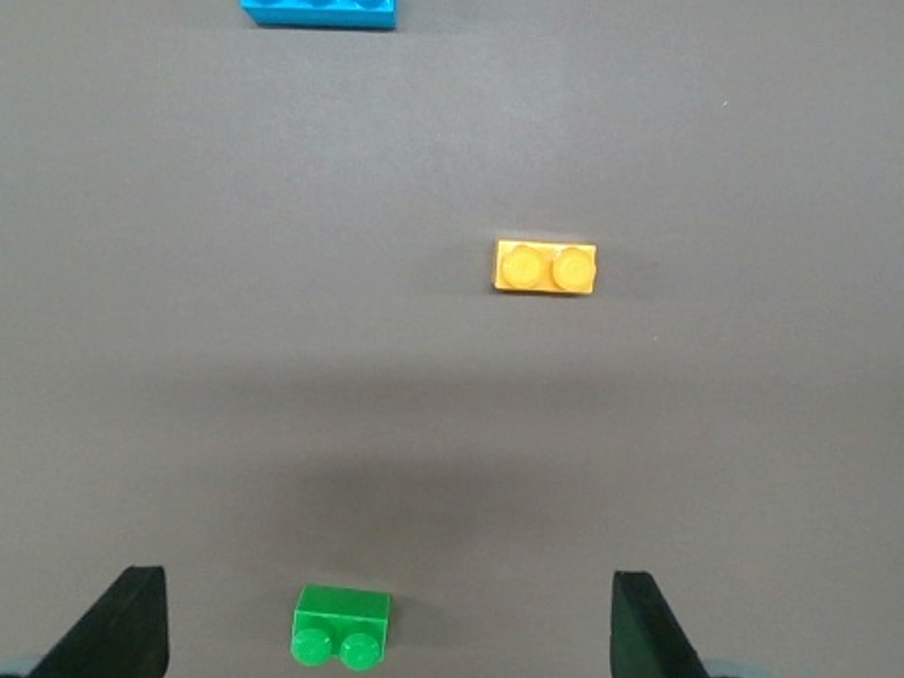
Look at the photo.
To approach the yellow block at 527,265 from the side away from the small green two-stud brick at 338,620, do I come in from the left or right, in the camera view? -> right
From the camera's viewpoint, should the yellow block at 527,265 be moved right or left to close the sideways gap to the small green two-stud brick at 338,620? -> left
Which is nearer to bumping into the top border of the picture: the small green two-stud brick at 338,620 or the yellow block at 527,265? -> the yellow block
